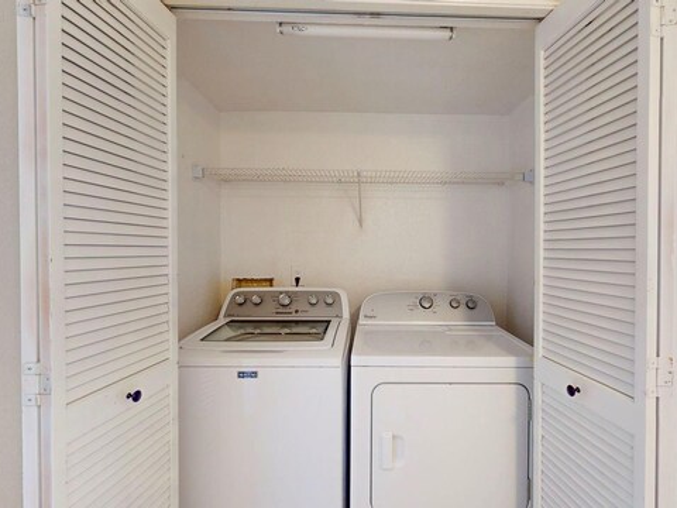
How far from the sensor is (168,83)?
4.64 feet

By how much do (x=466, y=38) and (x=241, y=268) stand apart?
1910 millimetres

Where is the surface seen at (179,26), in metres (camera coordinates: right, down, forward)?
(-0.67, -0.97, 1.64)

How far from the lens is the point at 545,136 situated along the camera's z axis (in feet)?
4.27

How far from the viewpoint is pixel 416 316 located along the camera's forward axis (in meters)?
2.21

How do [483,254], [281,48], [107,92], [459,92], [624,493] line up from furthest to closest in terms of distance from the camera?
1. [483,254]
2. [459,92]
3. [281,48]
4. [107,92]
5. [624,493]

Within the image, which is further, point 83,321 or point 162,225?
point 162,225

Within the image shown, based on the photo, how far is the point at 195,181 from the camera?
2.22m

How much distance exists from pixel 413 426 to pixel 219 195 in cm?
189

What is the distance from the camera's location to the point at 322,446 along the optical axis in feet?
5.12

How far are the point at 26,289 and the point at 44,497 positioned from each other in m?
0.50

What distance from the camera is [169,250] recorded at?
1.42 meters

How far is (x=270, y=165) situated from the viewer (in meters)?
2.55

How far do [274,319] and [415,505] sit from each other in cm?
122

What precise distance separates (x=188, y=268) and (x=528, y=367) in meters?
1.81

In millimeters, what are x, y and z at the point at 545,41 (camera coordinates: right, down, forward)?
(761, -778, 1271)

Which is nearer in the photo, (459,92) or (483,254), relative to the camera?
(459,92)

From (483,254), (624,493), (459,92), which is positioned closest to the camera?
(624,493)

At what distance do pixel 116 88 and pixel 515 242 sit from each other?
223 centimetres

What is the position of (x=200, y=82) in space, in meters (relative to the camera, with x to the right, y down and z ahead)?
(-0.76, -0.96, 2.13)

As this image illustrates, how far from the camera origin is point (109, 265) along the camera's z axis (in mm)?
1134

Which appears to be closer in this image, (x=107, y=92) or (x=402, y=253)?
(x=107, y=92)

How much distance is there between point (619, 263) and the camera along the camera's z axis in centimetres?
95
